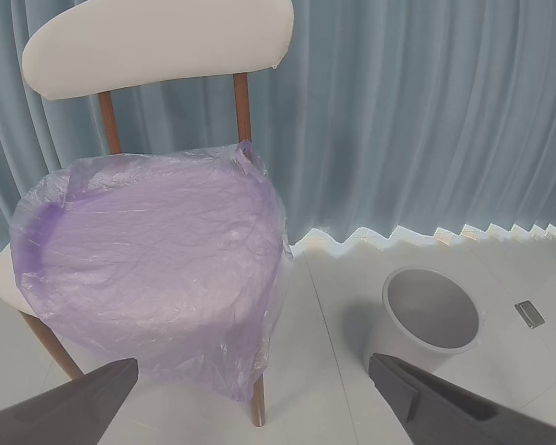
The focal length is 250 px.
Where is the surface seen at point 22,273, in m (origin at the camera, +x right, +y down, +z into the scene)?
(-0.248, 0.046, 0.165)

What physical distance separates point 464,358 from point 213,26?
3.090ft

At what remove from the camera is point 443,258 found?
922mm

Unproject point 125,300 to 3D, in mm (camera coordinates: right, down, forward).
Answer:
(-131, 67, 184)

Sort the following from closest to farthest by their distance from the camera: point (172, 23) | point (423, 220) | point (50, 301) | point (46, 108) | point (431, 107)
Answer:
1. point (50, 301)
2. point (172, 23)
3. point (46, 108)
4. point (431, 107)
5. point (423, 220)

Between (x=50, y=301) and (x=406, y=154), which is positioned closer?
(x=50, y=301)

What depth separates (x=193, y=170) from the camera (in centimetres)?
38.1

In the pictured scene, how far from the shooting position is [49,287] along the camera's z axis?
0.171 meters

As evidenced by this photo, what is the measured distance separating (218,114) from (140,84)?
260 mm

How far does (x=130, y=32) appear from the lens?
0.963 ft

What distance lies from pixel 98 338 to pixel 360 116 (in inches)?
29.94

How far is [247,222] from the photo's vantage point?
285 millimetres

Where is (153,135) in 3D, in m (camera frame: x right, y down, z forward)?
(-0.336, -0.243, 0.614)

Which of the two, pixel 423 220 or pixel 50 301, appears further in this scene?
pixel 423 220

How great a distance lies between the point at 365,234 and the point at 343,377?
2.013 feet

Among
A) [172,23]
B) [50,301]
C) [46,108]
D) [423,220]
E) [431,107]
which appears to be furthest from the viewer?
[423,220]

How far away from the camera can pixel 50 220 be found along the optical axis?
251mm

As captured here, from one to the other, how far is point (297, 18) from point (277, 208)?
0.519 m

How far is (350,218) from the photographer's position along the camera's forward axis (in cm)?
85.4

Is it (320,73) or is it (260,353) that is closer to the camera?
(260,353)

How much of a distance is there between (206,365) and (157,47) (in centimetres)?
44.3

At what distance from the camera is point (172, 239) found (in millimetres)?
251

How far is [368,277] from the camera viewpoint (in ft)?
2.690
